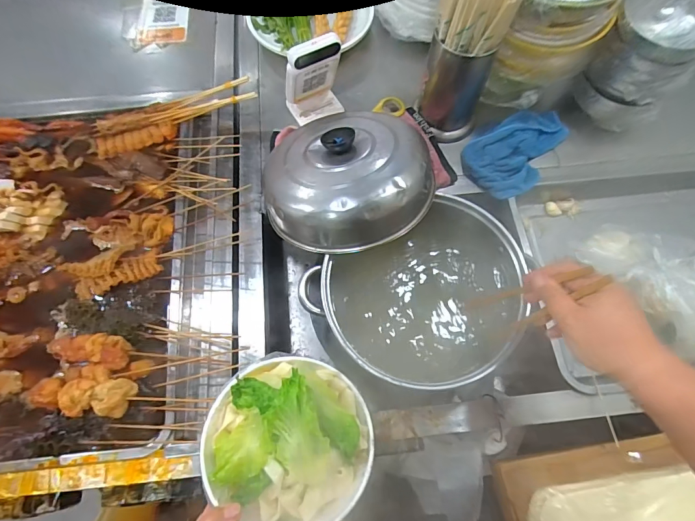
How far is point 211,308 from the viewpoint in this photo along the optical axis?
23.27 inches

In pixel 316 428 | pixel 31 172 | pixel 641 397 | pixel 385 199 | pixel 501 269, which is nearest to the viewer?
pixel 641 397

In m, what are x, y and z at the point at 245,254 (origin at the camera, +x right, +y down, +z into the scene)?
(-0.161, -0.010, 0.624)

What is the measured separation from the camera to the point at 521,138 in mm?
650

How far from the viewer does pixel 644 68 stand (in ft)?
1.913

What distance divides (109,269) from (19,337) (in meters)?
0.153

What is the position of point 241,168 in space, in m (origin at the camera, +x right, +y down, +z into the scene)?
(-0.182, -0.159, 0.681)

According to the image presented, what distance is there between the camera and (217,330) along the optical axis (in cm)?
57.6

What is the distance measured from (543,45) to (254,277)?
552 mm

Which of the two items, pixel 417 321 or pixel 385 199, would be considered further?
pixel 417 321

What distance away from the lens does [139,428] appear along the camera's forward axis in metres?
0.531

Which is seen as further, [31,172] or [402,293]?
[31,172]

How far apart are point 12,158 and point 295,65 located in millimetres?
522

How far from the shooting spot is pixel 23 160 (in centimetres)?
68.1

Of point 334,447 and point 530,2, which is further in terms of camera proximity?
point 530,2

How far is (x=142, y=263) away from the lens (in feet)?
1.982

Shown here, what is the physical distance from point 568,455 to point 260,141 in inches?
27.85

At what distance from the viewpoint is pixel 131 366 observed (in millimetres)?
545

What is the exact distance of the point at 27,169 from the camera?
2.231 feet

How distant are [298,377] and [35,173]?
0.618m

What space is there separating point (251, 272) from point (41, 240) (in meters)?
0.346

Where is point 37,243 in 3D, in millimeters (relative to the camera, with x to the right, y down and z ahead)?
(-497, -27, 632)

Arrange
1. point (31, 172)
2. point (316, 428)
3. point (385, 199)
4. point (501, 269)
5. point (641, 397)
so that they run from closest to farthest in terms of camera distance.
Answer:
point (641, 397), point (316, 428), point (385, 199), point (501, 269), point (31, 172)
